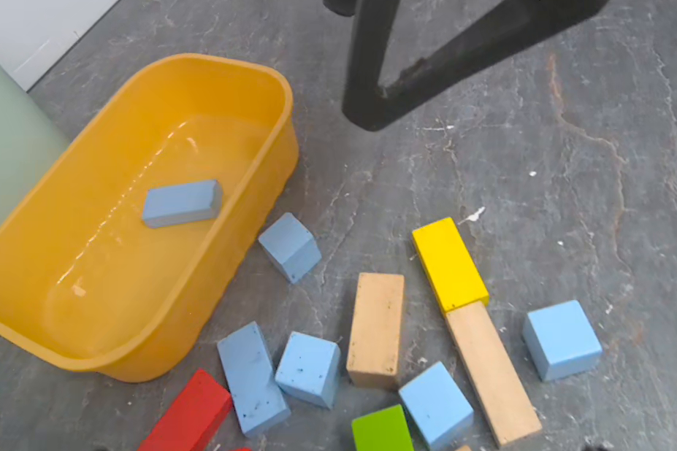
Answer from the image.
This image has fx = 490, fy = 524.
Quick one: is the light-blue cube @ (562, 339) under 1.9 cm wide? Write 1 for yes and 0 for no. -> 0
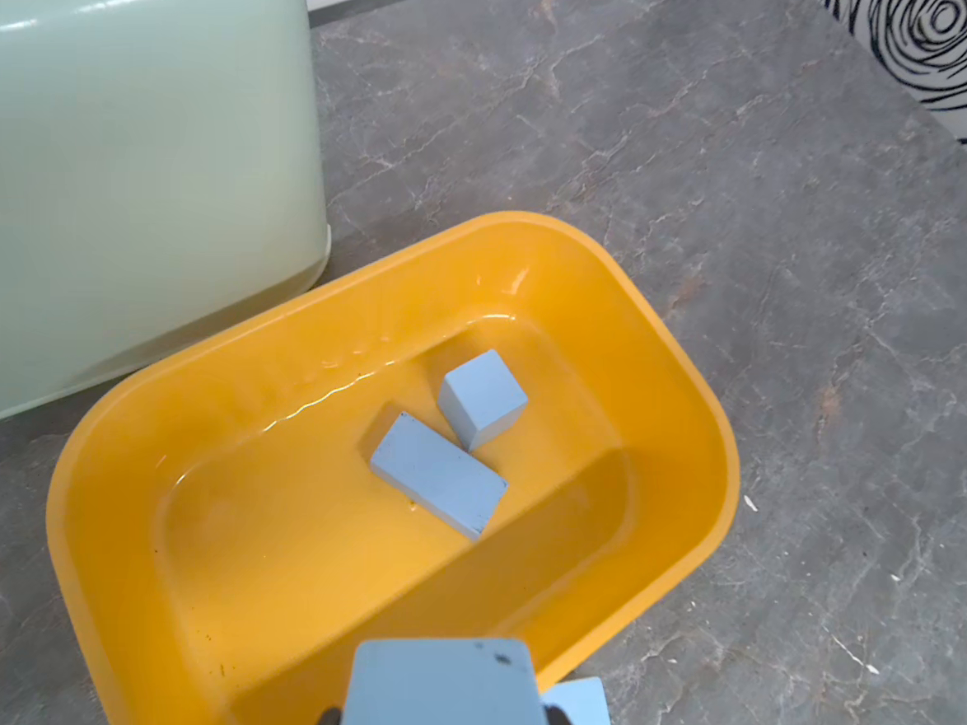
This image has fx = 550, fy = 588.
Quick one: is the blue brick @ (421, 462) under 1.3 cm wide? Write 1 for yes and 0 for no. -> 0
